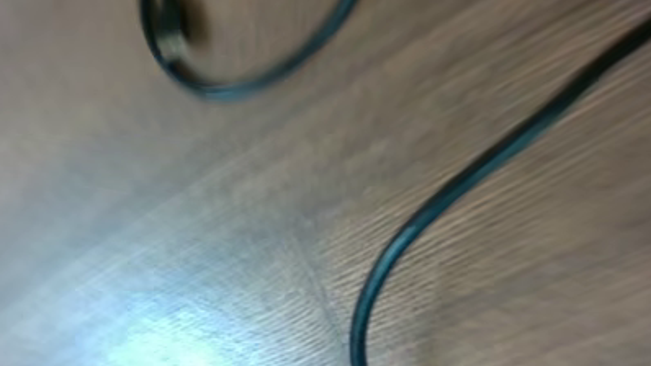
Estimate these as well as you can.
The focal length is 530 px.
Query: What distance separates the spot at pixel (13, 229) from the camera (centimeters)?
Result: 28.7cm.
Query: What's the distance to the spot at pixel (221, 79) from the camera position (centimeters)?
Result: 24.2cm.
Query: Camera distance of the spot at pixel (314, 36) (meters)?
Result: 0.226m.
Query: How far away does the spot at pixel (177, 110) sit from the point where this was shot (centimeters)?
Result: 25.0cm.
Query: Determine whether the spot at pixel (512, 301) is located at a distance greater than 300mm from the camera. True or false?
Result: False.
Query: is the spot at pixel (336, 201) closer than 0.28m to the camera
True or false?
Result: True.
